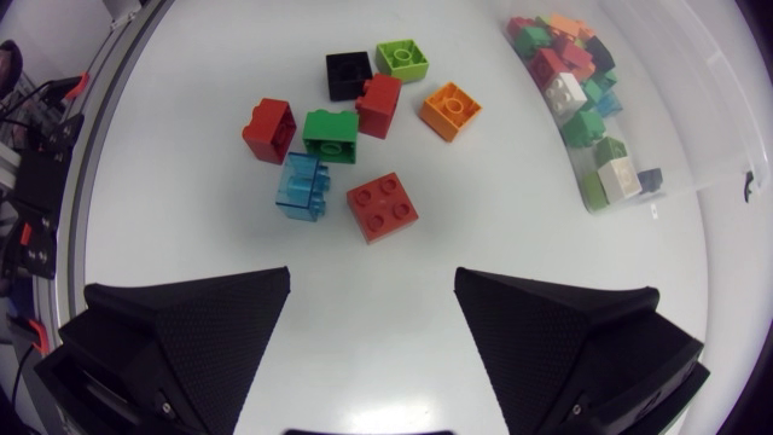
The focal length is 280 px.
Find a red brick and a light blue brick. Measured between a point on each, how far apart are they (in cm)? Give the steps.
Red brick: at (384, 208), depth ≈ 15.6 cm
Light blue brick: at (303, 187), depth ≈ 14.4 cm
Offset in the image plane ≈ 4.5 cm
Depth offset = 15.6 − 14.4 = 1.2 cm
Straight-line distance = √(offset in the image plane² + depth offset²) = √(4.5² + 1.2²) = 4.7 cm
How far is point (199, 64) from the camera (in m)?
0.203
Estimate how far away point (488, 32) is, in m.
0.241
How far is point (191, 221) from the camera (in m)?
0.162
